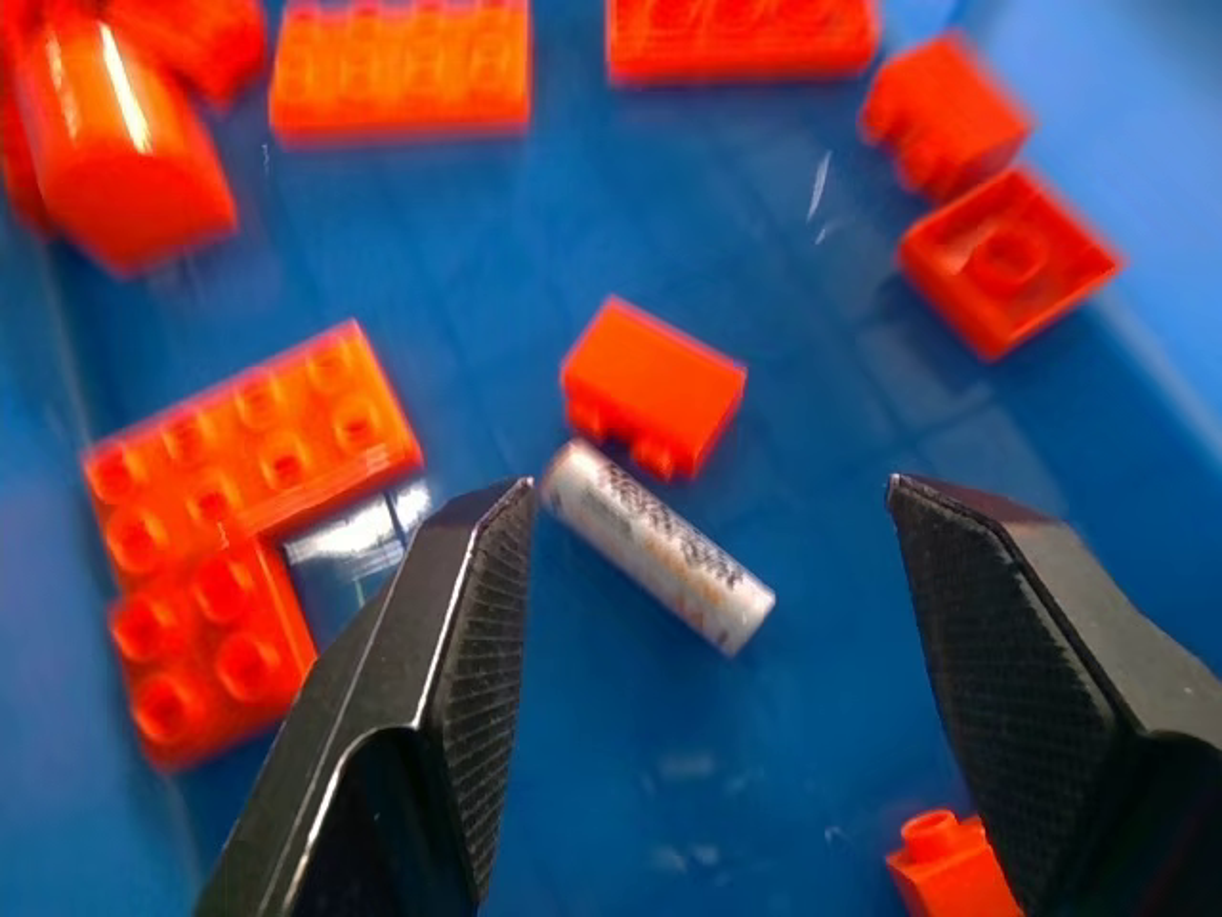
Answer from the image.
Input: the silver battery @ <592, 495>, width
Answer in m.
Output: 0.014 metres.
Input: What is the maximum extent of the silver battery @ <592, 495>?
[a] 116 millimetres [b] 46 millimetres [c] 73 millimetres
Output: [b] 46 millimetres
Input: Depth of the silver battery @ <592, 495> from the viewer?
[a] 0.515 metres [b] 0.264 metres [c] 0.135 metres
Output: [c] 0.135 metres
